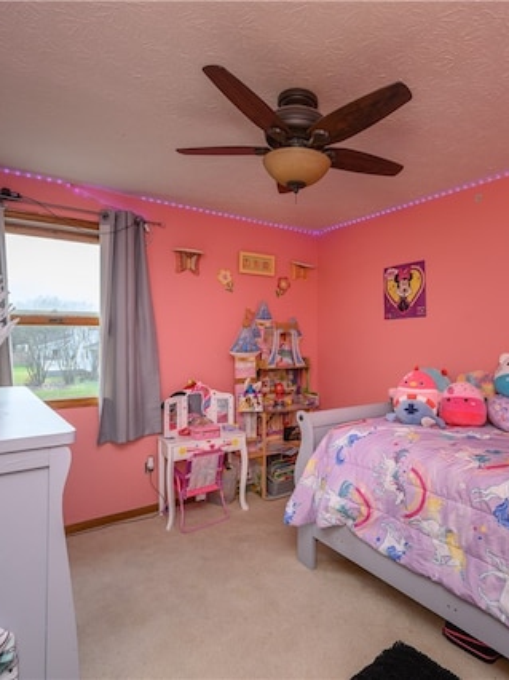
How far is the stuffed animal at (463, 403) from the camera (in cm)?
255.9
